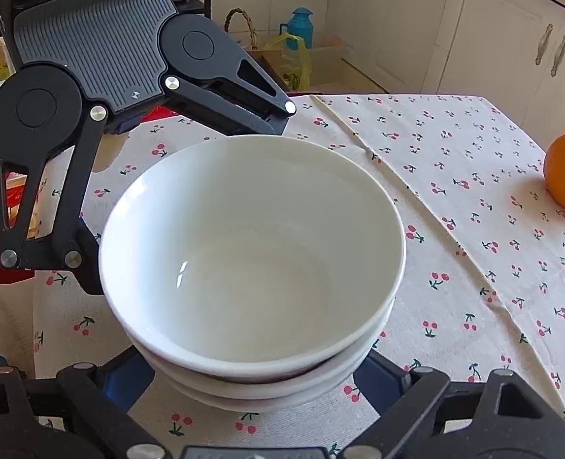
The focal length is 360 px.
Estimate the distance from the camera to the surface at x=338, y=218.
14.7 centimeters.
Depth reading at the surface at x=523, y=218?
30.3 centimeters.
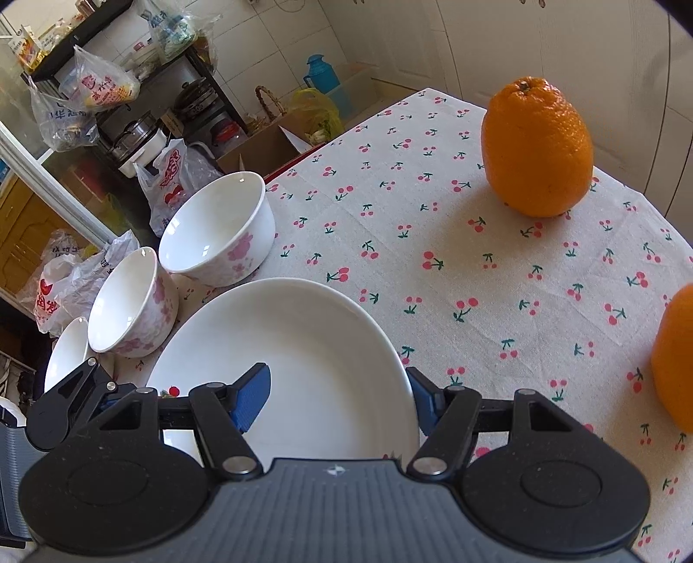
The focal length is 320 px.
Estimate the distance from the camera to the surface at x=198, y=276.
23.0 centimeters.
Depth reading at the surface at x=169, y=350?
18.0 centimeters.
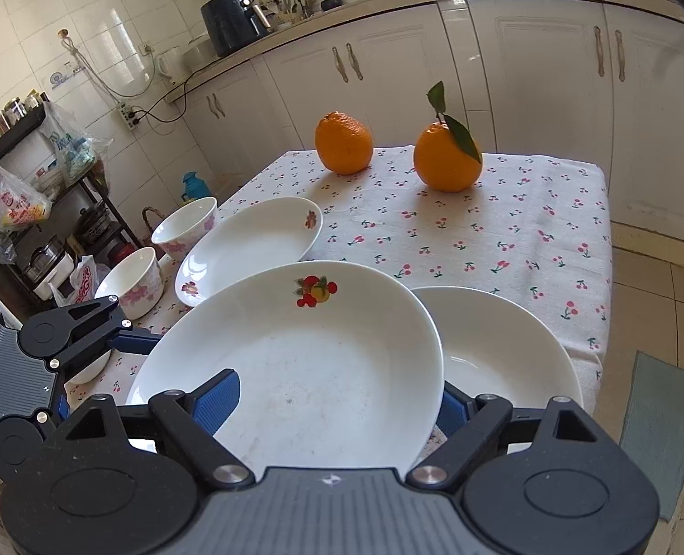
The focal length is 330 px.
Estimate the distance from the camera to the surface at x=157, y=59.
141.4 centimeters.
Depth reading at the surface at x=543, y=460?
5.4 centimeters.
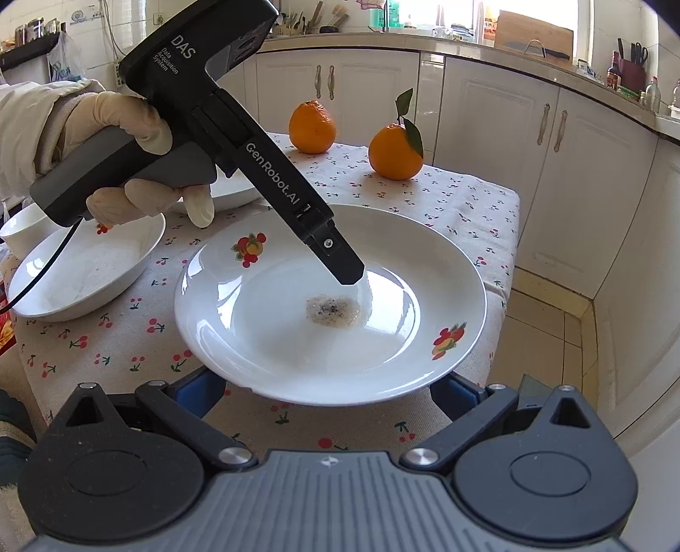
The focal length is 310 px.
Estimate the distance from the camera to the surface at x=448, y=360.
12.1 centimeters.
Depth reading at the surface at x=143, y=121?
12.2 centimeters.
